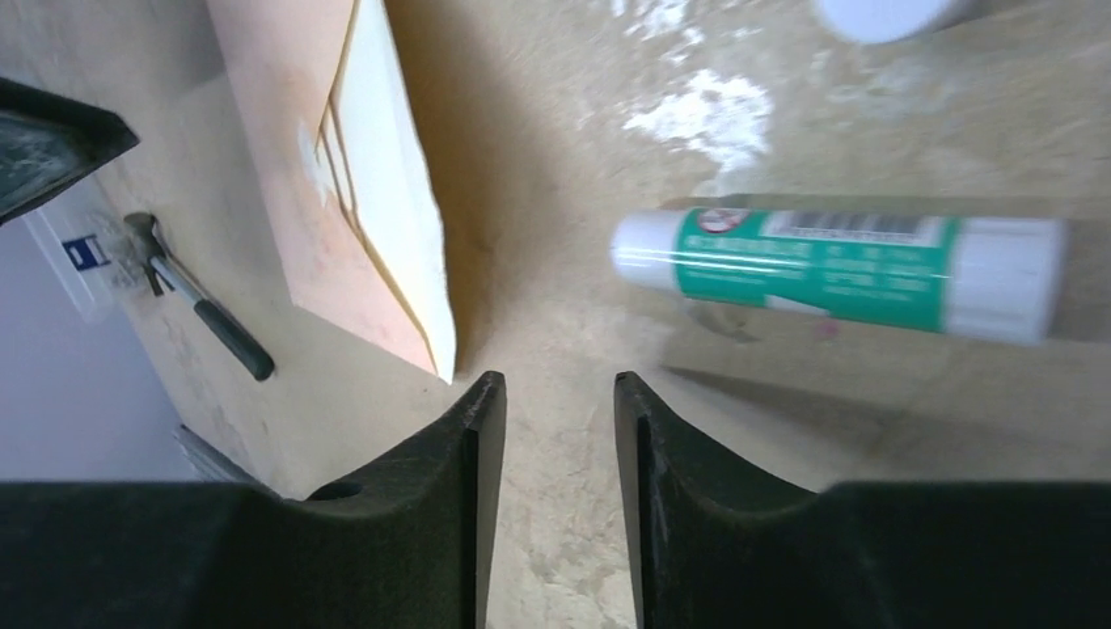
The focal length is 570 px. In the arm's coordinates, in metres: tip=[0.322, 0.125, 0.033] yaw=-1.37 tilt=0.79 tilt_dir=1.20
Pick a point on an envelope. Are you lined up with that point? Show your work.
Envelope: at (311, 55)
Going straight down, the gripper lands at: (616, 385)
Error right in the picture: about -0.127 m
Error up in the picture: about 0.089 m
Picture right, in the arm's axes = (cos(yaw), sin(yaw)) = (cos(-1.37), sin(-1.37)) = (0.199, -0.980)
Picture up, in the arm's axes = (-sin(yaw), cos(yaw)) = (0.980, 0.199)
Move = error right * picture right + error up * picture up = -0.127 * (0.199, -0.980) + 0.089 * (0.980, 0.199) = (0.062, 0.142) m
New position = tip + move = (0.322, 0.125) + (0.062, 0.142) = (0.384, 0.267) m
Distance to move = sqrt(0.062^2 + 0.142^2) = 0.155 m
Lined up (within 0.02 m)? 0.155 >= 0.02, so no
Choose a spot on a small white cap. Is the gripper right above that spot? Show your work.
Small white cap: at (1008, 249)
Going straight down, the gripper lands at: (616, 385)
Error right in the picture: about 0.081 m
Error up in the picture: about 0.060 m
Picture right, in the arm's axes = (cos(yaw), sin(yaw)) = (cos(-1.37), sin(-1.37)) = (0.199, -0.980)
Picture up, in the arm's axes = (-sin(yaw), cos(yaw)) = (0.980, 0.199)
Move = error right * picture right + error up * picture up = 0.081 * (0.199, -0.980) + 0.060 * (0.980, 0.199) = (0.075, -0.067) m
New position = tip + move = (0.322, 0.125) + (0.075, -0.067) = (0.397, 0.058) m
Distance to move = sqrt(0.075^2 + (-0.067)^2) = 0.101 m
Lined up (within 0.02 m)? 0.101 >= 0.02, so no
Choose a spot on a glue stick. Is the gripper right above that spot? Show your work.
Glue stick: at (936, 274)
Going straight down, the gripper lands at: (616, 385)
Error right in the picture: about 0.073 m
Error up in the picture: about 0.056 m
Picture right, in the arm's axes = (cos(yaw), sin(yaw)) = (cos(-1.37), sin(-1.37)) = (0.199, -0.980)
Picture up, in the arm's axes = (-sin(yaw), cos(yaw)) = (0.980, 0.199)
Move = error right * picture right + error up * picture up = 0.073 * (0.199, -0.980) + 0.056 * (0.980, 0.199) = (0.069, -0.060) m
New position = tip + move = (0.322, 0.125) + (0.069, -0.060) = (0.391, 0.065) m
Distance to move = sqrt(0.069^2 + (-0.060)^2) = 0.091 m
Lined up (within 0.02 m)? 0.091 >= 0.02, so no
